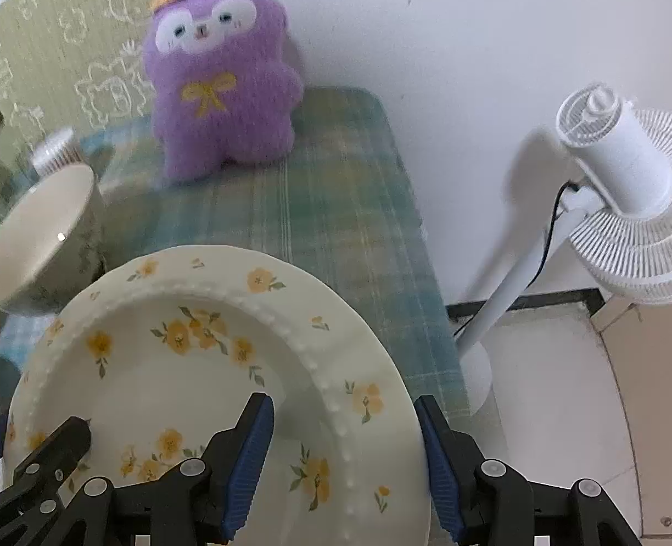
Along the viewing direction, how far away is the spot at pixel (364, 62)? 347 mm
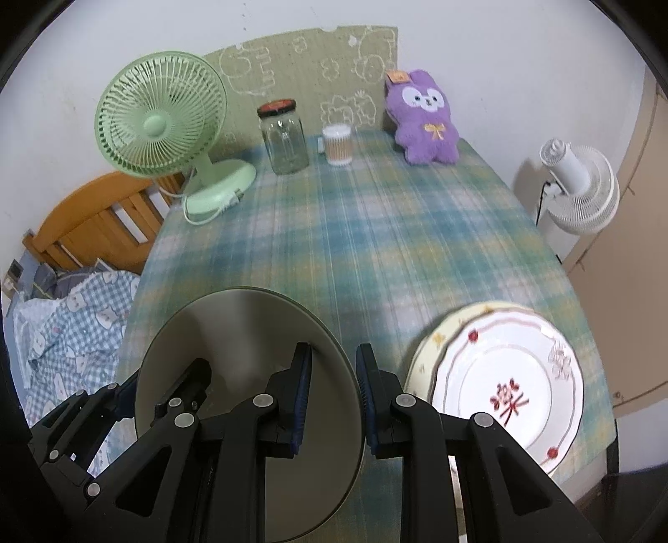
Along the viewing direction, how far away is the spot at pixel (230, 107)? 436 mm
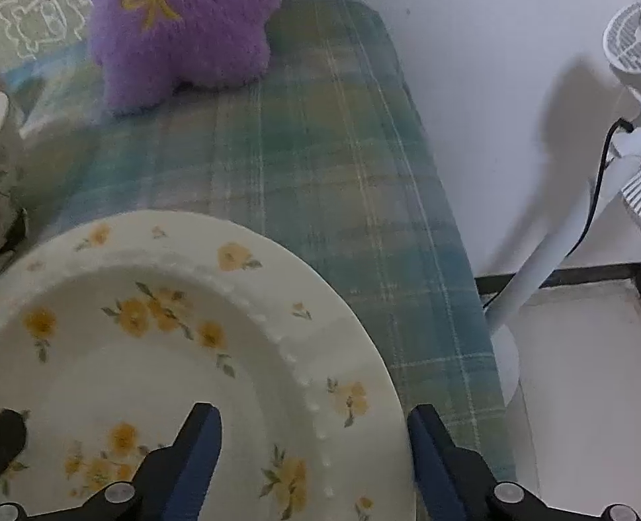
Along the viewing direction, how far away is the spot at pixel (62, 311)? 144 mm
